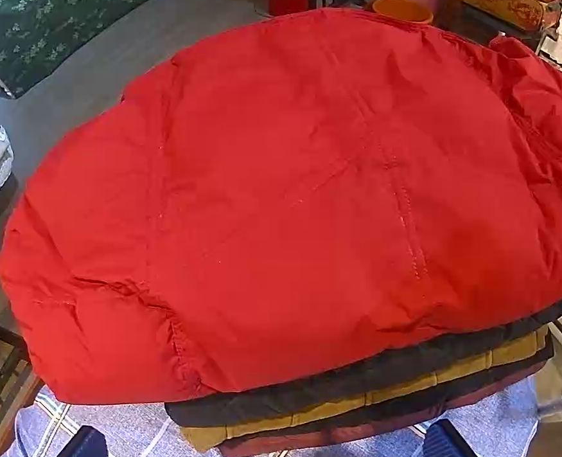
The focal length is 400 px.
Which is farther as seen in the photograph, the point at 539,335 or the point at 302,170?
the point at 539,335

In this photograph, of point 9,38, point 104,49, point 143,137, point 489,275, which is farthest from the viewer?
point 104,49

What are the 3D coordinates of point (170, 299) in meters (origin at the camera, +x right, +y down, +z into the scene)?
(-0.061, 0.038, 0.208)

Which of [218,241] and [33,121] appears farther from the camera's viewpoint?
[33,121]

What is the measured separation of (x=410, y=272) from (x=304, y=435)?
327mm

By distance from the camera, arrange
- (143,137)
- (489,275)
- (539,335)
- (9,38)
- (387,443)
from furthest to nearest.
(9,38) > (387,443) > (539,335) > (143,137) > (489,275)

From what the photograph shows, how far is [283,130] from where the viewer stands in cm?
24.5

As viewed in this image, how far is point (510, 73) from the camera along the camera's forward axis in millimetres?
289

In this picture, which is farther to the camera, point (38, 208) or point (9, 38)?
point (9, 38)

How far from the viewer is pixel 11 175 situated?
152.2 cm

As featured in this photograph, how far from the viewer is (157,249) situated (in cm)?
22.0

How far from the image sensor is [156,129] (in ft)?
0.876

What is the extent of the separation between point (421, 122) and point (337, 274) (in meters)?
0.124

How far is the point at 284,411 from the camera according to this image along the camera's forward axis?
32.2 cm

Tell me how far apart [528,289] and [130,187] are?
271 millimetres

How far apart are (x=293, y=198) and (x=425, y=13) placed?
215.1 cm

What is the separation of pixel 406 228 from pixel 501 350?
0.262 m

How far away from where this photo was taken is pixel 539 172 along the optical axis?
24.1cm

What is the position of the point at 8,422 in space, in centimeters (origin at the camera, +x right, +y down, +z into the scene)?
(-91.4, 59.4, 94.4)

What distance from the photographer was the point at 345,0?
1941mm

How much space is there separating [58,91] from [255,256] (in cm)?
219.1

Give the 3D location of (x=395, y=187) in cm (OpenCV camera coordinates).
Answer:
(6.8, -2.6, 22.6)

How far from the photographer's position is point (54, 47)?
1945 millimetres
